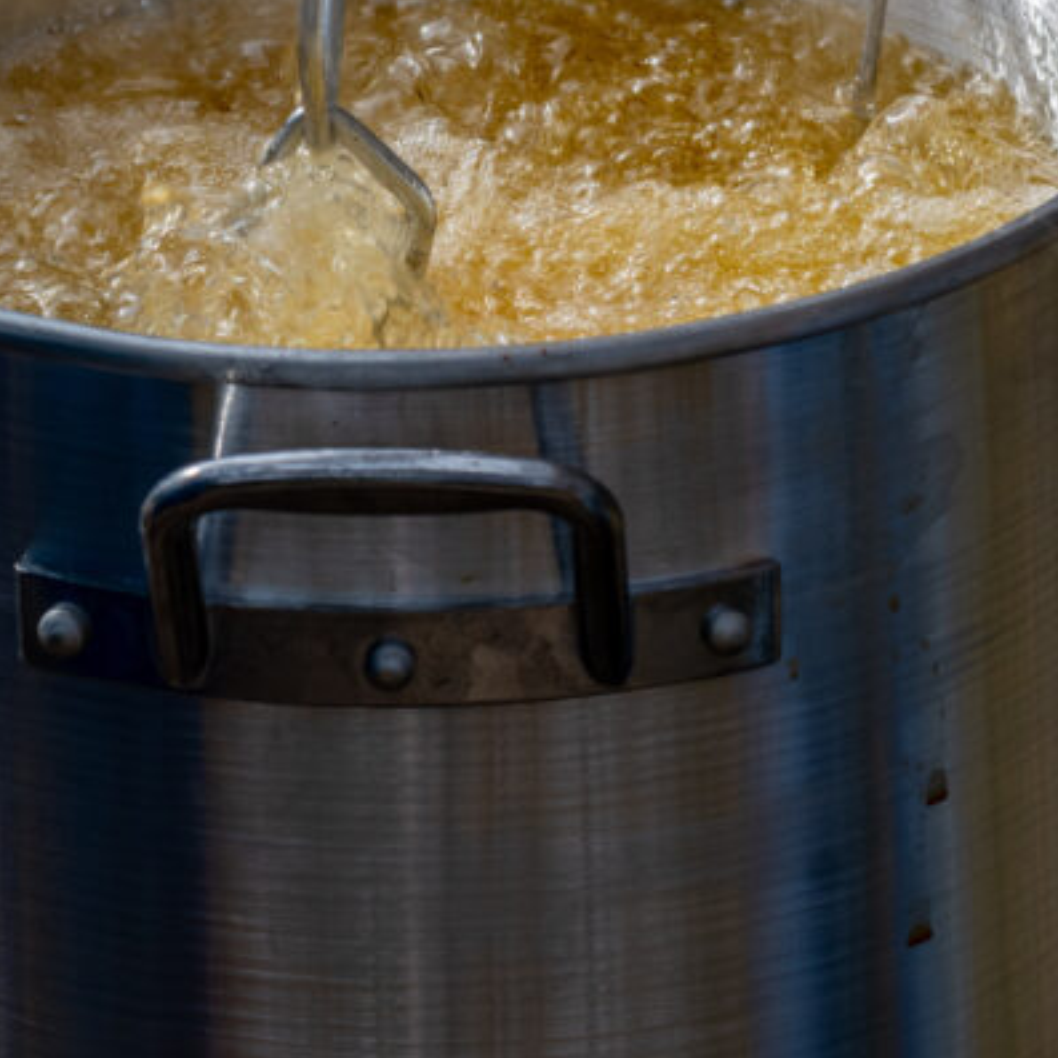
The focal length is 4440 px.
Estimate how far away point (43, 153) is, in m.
1.125
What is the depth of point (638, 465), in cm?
90.7
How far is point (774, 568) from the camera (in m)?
0.922
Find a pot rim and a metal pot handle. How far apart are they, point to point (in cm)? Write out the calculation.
Pot rim: at (382, 363), depth ≈ 88.7 cm
Metal pot handle: at (398, 632), depth ≈ 90.9 cm
Difference across the image ≈ 5.6 cm
Depth difference = 90.9 − 88.7 = 2.2 cm
Total distance = √(difference across the image² + depth difference²) = √(5.6² + 2.2²) = 6.0 cm
